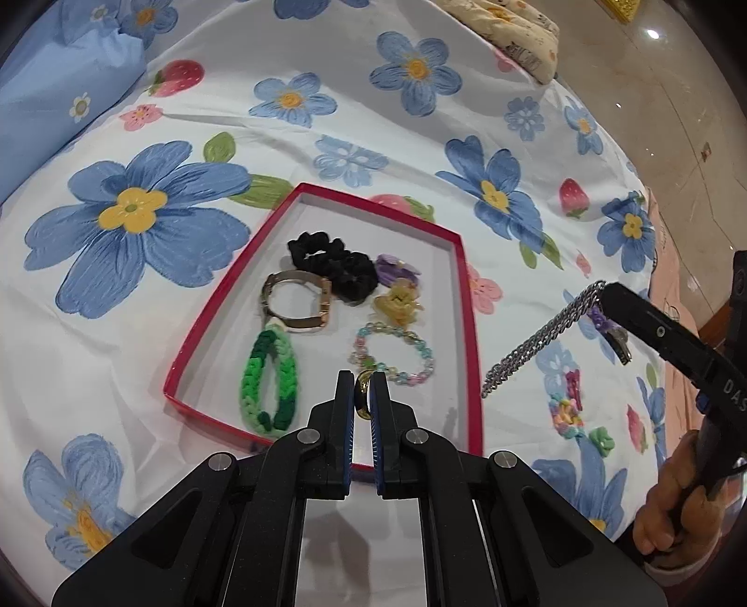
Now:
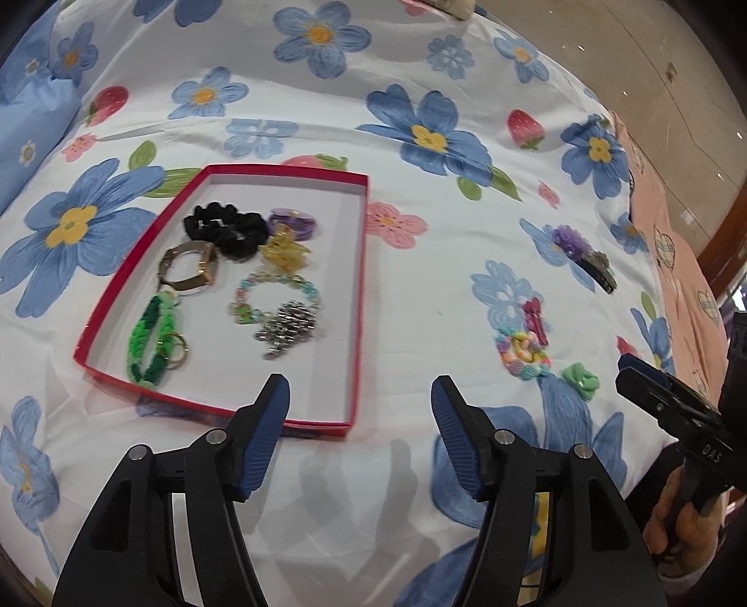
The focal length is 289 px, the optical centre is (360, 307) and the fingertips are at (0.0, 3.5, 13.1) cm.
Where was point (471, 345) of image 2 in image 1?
[532, 408]
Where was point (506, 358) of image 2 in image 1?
[556, 421]
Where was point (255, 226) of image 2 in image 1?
[367, 270]
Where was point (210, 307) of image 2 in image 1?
[326, 351]
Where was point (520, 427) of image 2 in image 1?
[568, 476]
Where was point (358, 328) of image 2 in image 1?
[472, 392]
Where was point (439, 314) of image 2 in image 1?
[513, 379]
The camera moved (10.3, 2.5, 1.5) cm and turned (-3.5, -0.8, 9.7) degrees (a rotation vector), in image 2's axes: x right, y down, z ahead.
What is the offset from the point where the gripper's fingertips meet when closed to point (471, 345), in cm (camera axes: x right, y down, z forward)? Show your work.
Same point in image 1: (532, 408)
Lens distortion: too large to triangulate
Depth ~ 23.4 cm
Right of the camera ~ 9.6 cm
Down from the camera ~ 3.3 cm
Offset = (right, down, depth) - fingertips = (9.6, 3.3, 23.4) - (0.0, 3.5, 13.1) = (9.6, -0.2, 10.3) cm
Between the fingers? no
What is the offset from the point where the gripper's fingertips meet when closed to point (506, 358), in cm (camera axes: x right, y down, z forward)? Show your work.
Same point in image 1: (556, 421)
Lens distortion: too large to triangulate
Depth ~ 22.9 cm
Right of the camera ~ 13.0 cm
Down from the camera ~ 4.6 cm
Offset = (right, down, depth) - fingertips = (13.0, 4.6, 22.9) - (0.0, 3.5, 13.1) = (13.0, 1.1, 9.8) cm
Between the fingers? no
